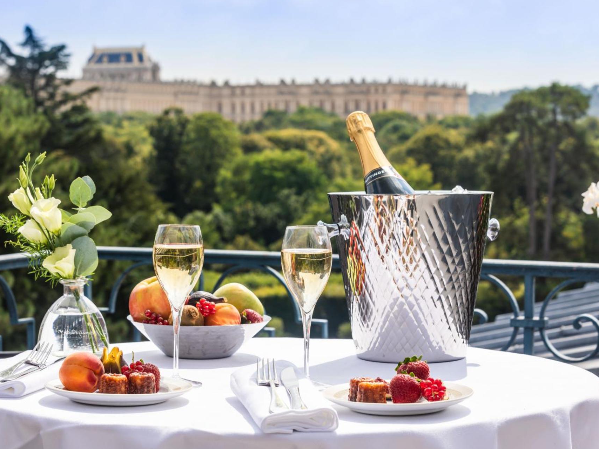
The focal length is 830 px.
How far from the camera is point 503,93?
52292 millimetres

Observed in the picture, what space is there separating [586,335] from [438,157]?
43.0m

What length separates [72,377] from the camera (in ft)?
4.07

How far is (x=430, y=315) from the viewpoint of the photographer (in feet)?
4.84

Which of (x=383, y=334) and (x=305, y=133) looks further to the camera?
(x=305, y=133)

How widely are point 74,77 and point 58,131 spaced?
6.91 meters

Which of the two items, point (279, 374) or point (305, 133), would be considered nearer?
point (279, 374)

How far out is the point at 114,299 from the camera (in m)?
2.70

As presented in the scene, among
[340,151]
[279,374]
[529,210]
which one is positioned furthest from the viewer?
[340,151]

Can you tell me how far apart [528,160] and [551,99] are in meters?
4.09

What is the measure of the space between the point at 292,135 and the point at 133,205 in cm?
3610

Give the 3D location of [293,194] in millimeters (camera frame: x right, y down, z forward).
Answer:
(-388, -1904, 52217)

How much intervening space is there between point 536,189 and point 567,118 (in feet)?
15.5

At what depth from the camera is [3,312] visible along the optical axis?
59.9ft

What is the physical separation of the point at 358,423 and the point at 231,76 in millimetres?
78377

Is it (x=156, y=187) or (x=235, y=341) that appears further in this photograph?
(x=156, y=187)

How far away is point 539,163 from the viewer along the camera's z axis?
1666 inches

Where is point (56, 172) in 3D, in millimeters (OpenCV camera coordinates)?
(-6228, -1331, 21153)

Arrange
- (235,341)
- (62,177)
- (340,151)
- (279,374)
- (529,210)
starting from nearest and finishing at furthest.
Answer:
(279,374) → (235,341) → (62,177) → (529,210) → (340,151)

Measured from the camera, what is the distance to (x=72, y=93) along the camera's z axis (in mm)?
28588

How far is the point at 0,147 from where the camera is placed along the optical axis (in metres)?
20.9

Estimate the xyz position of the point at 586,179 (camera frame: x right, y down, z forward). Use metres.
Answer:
(14.63, -2.29, 42.38)

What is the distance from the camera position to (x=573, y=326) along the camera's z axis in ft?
8.03
